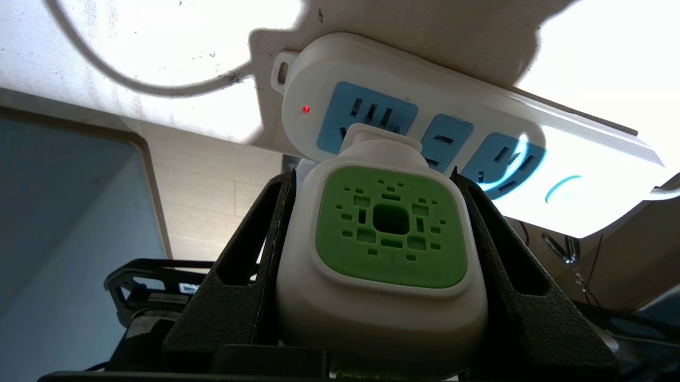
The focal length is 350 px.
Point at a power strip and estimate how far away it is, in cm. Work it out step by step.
Pixel: (565, 171)
Edge pixels: (271, 78), (650, 190)
Span in the image = √((650 - 271)² + (190 - 78)²) = 395 px
Real span ≈ 18.0 cm
Distance from the camera = focal length × real span / span in the image = 350 × 18.0 / 395 = 15.9 cm
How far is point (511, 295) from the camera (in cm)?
7.4
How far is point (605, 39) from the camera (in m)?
0.135
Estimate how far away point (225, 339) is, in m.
0.066
